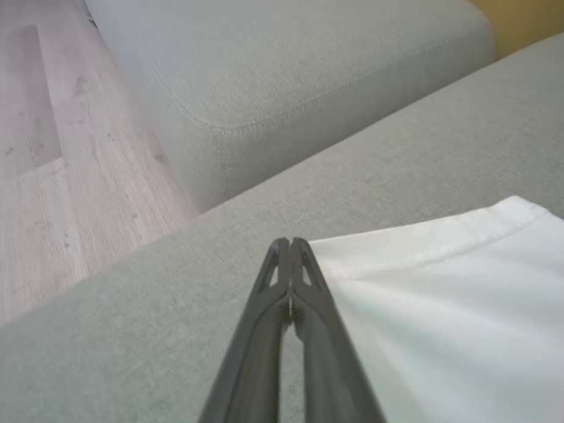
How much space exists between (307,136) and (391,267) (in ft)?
0.81

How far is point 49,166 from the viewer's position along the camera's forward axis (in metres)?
0.85

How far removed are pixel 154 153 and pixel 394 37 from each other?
0.67 m

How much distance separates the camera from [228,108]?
0.37m

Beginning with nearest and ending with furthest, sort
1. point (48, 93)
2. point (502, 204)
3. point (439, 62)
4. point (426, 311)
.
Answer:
point (426, 311) → point (502, 204) → point (439, 62) → point (48, 93)

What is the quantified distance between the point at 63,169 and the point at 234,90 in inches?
28.33

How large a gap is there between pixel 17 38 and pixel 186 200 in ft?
4.86

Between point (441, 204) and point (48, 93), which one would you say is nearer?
point (441, 204)

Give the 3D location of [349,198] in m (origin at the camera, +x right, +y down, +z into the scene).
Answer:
(0.052, -0.010, 0.232)

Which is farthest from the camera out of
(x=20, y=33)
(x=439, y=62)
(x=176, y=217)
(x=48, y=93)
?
(x=20, y=33)

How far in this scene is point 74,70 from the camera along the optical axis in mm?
1166

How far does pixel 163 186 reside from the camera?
76.7cm

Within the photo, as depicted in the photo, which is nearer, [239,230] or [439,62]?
[239,230]

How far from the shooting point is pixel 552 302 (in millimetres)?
157

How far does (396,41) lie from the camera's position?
0.42m

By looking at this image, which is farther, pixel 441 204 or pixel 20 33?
pixel 20 33

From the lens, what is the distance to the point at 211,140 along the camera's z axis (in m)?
0.37

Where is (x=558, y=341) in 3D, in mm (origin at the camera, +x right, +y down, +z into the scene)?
(146, 69, 145)

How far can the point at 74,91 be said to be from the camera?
1.07 metres

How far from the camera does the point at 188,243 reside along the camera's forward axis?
232 mm

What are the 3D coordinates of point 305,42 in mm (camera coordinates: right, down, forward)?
(32, -230, 411)

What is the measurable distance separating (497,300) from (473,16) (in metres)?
0.53

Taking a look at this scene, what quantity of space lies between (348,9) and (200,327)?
49.5 centimetres
